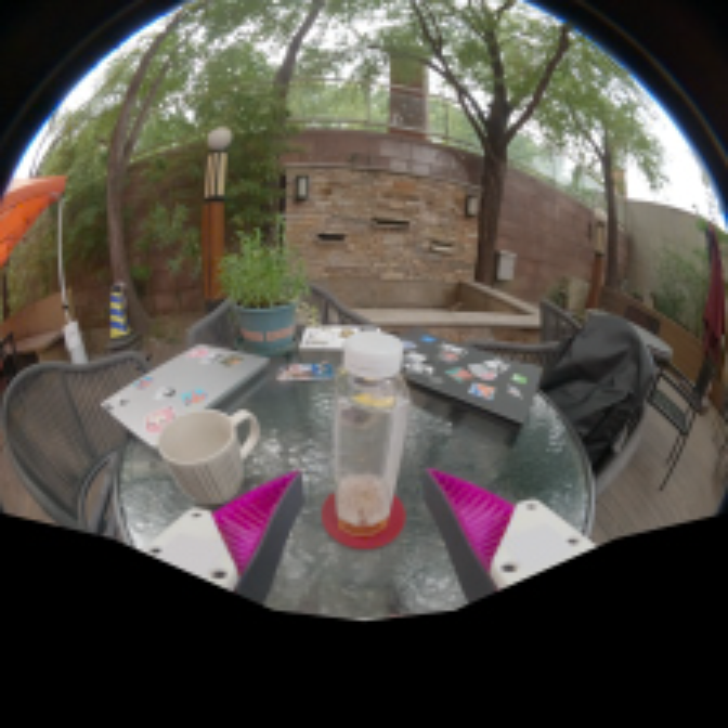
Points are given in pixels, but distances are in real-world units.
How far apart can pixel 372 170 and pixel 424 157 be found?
30.35 inches

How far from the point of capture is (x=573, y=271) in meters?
4.126

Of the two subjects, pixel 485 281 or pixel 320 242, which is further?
pixel 485 281

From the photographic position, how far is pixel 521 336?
2.097m

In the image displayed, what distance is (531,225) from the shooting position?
359.1 centimetres

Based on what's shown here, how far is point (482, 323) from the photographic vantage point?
1.981 m

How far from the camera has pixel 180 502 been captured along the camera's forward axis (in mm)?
252

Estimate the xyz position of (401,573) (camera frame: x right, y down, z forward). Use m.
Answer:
(0.034, 0.201, 0.213)

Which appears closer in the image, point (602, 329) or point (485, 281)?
point (602, 329)

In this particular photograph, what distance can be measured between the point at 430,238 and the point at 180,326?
329.1 cm

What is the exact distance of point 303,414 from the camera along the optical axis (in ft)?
1.450

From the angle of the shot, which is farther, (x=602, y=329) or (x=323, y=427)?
(x=602, y=329)

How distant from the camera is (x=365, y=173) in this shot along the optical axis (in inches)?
109.90

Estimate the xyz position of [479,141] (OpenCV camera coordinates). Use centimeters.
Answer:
(151.3, -294.6, 264.9)

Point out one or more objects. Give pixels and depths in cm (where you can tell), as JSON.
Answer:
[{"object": "dark jacket", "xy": [609, 385]}, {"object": "round glass-topped patio table", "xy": [489, 440]}, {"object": "handle", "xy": [251, 430], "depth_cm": 32.9}]

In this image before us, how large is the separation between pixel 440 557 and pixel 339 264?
3.332m

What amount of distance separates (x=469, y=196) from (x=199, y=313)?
12.390 ft

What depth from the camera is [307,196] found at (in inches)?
107.87
